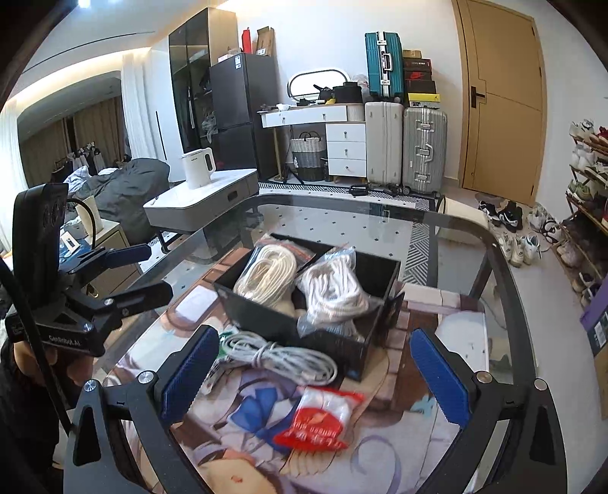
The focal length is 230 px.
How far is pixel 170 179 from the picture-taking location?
112.47 inches

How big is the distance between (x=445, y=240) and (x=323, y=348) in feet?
1.209

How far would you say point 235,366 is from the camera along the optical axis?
8.98 inches

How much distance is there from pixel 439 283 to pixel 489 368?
159 millimetres

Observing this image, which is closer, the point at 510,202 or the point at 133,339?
the point at 133,339

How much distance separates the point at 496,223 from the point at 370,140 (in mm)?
1141

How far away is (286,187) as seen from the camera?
2.089 meters

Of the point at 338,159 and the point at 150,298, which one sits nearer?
the point at 150,298

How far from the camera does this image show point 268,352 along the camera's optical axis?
210 mm

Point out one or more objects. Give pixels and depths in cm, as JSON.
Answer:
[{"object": "kettle", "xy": [198, 168], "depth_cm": 115.8}, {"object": "red packet", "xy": [319, 418], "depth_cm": 16.5}, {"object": "box", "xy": [266, 314], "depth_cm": 21.1}]

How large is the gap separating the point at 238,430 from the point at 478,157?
2.485m

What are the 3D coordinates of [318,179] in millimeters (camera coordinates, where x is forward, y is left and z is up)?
(2106, -25, 795)

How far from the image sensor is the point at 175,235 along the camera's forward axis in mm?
1395

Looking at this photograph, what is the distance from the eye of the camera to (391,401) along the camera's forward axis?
190 millimetres

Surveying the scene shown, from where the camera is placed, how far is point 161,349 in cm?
24.7

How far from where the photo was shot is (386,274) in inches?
10.16

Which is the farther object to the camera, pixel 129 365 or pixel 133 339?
pixel 133 339

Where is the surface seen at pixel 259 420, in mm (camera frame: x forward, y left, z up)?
(183, 54, -150)
